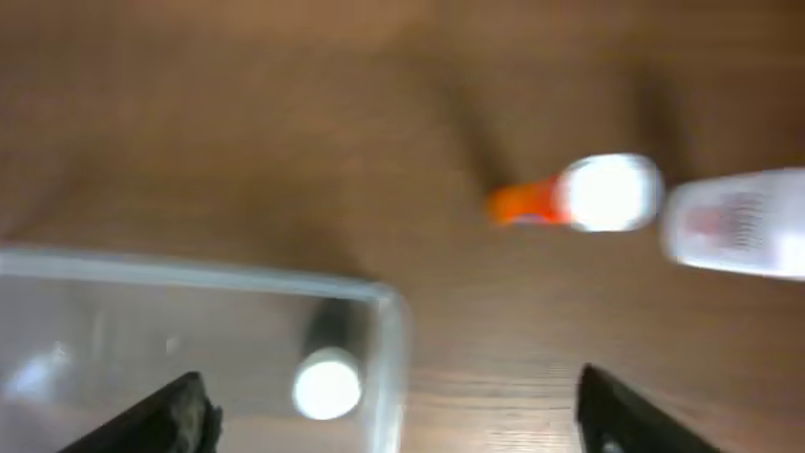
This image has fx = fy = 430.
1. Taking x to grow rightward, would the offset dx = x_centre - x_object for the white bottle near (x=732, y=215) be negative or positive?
Negative.
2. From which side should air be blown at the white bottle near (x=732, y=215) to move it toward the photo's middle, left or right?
Right.
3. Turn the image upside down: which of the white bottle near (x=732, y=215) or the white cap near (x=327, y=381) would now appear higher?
The white cap.
